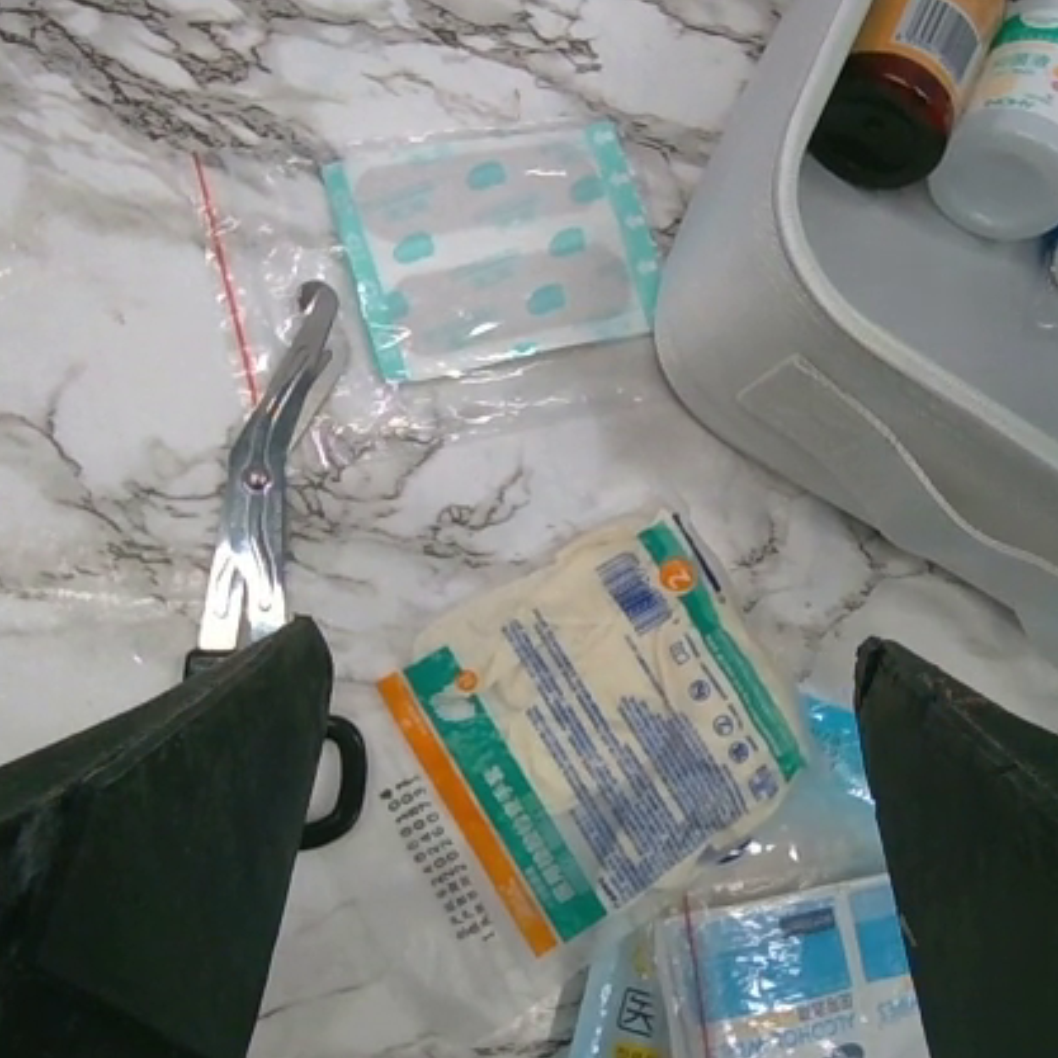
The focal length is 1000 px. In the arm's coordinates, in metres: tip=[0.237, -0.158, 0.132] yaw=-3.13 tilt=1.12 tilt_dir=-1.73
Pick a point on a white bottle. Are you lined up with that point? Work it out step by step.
White bottle: pixel (1008, 173)
Spot straight below the gripper: (447, 707)
Error right in the picture ≈ 0.157 m
Error up in the picture ≈ 0.161 m
Picture right, in the arm's axes = (cos(yaw), sin(yaw)) = (cos(-3.13), sin(-3.13)) = (-1.000, -0.012)
Picture up, in the arm's axes = (-sin(yaw), cos(yaw)) = (0.012, -1.000)
Move = error right × picture right + error up × picture up = 0.157 × (-1.000, -0.012) + 0.161 × (0.012, -1.000) = (-0.155, -0.163) m
Goal = tip + move = (0.237, -0.158) + (-0.155, -0.163) = (0.082, -0.321) m
Length of the move = √((-0.155)² + (-0.163)²) = 0.225 m
Lined up (within 0.02 m)? 0.225 ≥ 0.02, so no
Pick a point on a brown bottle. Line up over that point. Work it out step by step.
Brown bottle: pixel (934, 16)
Spot straight below the gripper: (447, 707)
Error right in the picture ≈ 0.124 m
Error up in the picture ≈ 0.198 m
Picture right, in the arm's axes = (cos(yaw), sin(yaw)) = (cos(-3.13), sin(-3.13)) = (-1.000, -0.012)
Picture up, in the arm's axes = (-sin(yaw), cos(yaw)) = (0.012, -1.000)
Move = error right × picture right + error up × picture up = 0.124 × (-1.000, -0.012) + 0.198 × (0.012, -1.000) = (-0.122, -0.199) m
Goal = tip + move = (0.237, -0.158) + (-0.122, -0.199) = (0.115, -0.357) m
Length of the move = √((-0.122)² + (-0.199)²) = 0.233 m
Lined up before moving (within 0.02 m)? 0.233 ≥ 0.02, so no
